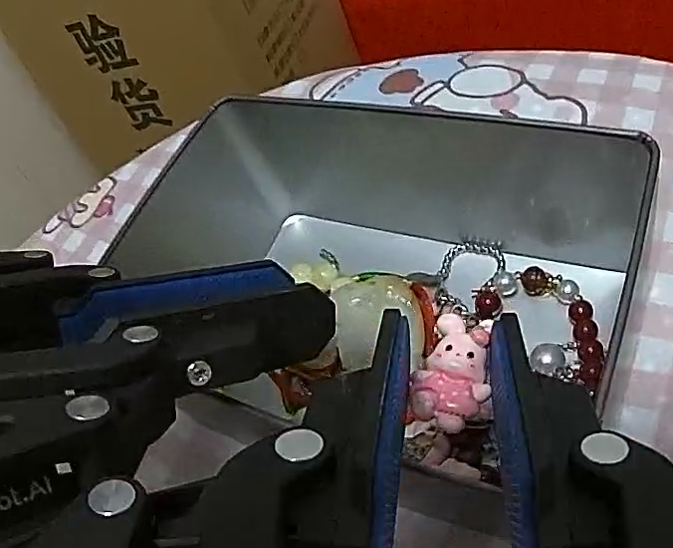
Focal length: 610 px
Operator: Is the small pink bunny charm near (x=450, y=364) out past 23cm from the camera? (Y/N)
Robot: N
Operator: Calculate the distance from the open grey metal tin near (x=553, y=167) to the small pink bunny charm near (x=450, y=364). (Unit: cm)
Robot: 6.7cm
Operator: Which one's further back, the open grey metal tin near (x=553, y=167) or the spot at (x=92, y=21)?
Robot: the spot at (x=92, y=21)
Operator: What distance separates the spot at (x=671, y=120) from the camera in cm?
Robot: 20.6cm
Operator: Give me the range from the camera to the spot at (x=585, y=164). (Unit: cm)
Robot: 15.0cm
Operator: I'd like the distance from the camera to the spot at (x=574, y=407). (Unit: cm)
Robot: 8.9cm
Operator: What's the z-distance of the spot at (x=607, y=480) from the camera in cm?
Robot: 7.1cm
